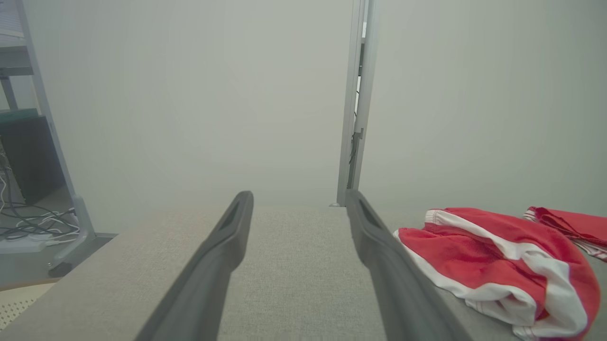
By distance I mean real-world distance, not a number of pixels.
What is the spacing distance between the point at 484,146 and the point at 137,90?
111.8cm

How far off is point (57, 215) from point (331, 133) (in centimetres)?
154.3

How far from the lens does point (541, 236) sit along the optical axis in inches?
11.16

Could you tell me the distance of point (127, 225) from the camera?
887 millimetres

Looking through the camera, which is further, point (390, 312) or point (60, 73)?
point (60, 73)

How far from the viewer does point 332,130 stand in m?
0.75

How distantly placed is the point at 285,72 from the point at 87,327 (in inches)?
26.21

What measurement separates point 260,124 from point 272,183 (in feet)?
0.68

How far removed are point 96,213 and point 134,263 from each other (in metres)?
0.76

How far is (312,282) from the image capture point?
0.30m

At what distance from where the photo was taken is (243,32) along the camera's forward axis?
0.66m

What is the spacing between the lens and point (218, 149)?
77.8 centimetres

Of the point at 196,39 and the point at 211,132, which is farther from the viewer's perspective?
the point at 211,132

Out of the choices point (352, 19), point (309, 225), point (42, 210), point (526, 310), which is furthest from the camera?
point (42, 210)

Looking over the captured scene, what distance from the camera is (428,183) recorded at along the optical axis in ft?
2.64

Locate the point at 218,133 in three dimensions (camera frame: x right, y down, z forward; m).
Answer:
(-0.270, -0.106, 0.760)

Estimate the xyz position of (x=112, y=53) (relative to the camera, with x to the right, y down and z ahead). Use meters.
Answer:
(-0.568, -0.339, 0.678)

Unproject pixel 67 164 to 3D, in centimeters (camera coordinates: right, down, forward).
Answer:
(-83.7, -0.7, 80.4)

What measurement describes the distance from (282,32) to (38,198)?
177.3 cm

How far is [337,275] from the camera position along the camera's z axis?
1.037ft

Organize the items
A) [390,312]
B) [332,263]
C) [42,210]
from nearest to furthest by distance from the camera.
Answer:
1. [390,312]
2. [332,263]
3. [42,210]

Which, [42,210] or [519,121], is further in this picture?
[42,210]

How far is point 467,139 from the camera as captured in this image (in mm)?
746
